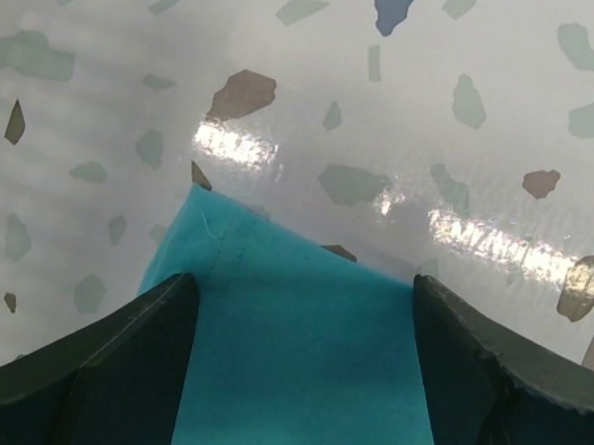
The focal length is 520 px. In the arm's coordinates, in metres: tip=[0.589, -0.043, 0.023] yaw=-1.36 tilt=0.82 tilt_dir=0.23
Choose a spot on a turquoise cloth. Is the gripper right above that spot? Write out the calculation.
Turquoise cloth: pixel (303, 418)
Going straight down, the gripper lands at: (303, 285)
Offset right in the picture ≈ 0.000 m
Offset up in the picture ≈ -0.041 m
Picture right, in the arm's axes = (cos(yaw), sin(yaw)) = (cos(-1.36), sin(-1.36)) = (0.209, -0.978)
Picture up, in the arm's axes = (-sin(yaw), cos(yaw)) = (0.978, 0.209)
Move = offset right × picture right + offset up × picture up = 0.000 × (0.209, -0.978) + (-0.041) × (0.978, 0.209) = (-0.040, -0.009) m
New position = tip + move = (0.589, -0.043) + (-0.040, -0.009) = (0.549, -0.052) m
Length of the move = √((-0.040)² + (-0.009)²) = 0.041 m
Lined up (within 0.02 m)? 0.041 ≥ 0.02, so no
